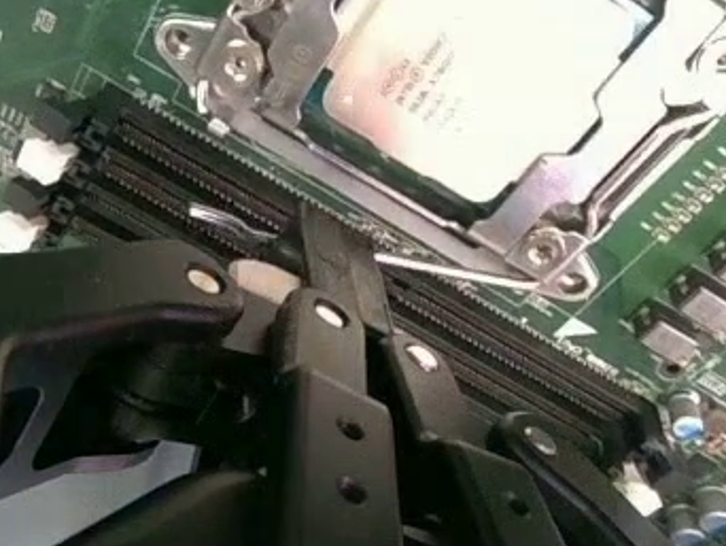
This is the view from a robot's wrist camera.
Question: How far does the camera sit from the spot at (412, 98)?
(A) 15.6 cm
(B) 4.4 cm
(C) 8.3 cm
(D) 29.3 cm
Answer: (A)

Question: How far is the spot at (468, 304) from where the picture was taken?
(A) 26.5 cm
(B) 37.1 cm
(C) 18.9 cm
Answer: (C)

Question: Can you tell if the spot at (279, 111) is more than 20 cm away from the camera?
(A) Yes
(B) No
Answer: (B)

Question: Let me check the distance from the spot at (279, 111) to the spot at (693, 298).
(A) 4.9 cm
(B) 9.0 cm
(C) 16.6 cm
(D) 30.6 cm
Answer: (B)

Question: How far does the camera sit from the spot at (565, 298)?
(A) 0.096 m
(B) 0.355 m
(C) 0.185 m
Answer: (C)

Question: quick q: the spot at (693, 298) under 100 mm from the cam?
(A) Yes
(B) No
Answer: (B)

